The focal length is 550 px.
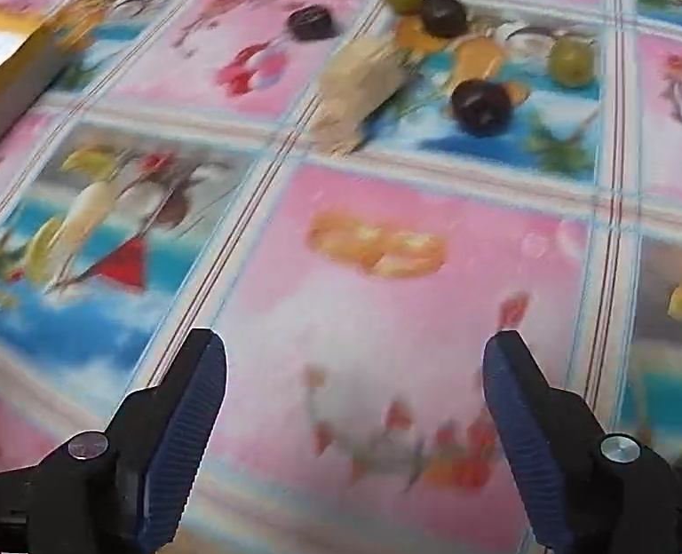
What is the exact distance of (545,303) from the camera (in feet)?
0.60

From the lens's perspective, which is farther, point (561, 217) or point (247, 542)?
point (561, 217)

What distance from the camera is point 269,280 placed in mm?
205

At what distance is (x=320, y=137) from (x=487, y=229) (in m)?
0.08

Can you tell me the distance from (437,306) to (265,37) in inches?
7.74

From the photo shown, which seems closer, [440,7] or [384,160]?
[384,160]

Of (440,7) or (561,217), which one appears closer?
(561,217)

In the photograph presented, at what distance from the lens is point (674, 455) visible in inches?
5.76

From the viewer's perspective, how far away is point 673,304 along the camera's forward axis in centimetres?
17.3

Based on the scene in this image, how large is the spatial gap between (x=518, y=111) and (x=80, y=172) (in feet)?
0.72

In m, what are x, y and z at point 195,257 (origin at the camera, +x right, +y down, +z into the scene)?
(-0.059, -0.007, 0.216)

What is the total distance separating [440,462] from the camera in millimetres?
161

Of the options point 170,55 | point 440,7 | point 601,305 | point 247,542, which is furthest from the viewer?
point 170,55

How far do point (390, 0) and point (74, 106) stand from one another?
19.9cm

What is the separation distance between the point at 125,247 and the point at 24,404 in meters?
0.08

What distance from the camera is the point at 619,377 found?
164 millimetres

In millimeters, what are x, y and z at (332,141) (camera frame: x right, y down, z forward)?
(-4, -58, 229)

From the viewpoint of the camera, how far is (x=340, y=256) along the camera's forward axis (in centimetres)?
20.6

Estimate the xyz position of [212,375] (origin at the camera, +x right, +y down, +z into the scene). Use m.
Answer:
(-0.027, 0.021, 0.113)

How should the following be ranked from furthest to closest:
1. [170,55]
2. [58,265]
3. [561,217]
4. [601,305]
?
[170,55]
[58,265]
[561,217]
[601,305]

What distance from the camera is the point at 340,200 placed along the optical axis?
0.22 m

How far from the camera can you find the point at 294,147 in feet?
0.79

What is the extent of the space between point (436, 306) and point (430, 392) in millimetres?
32
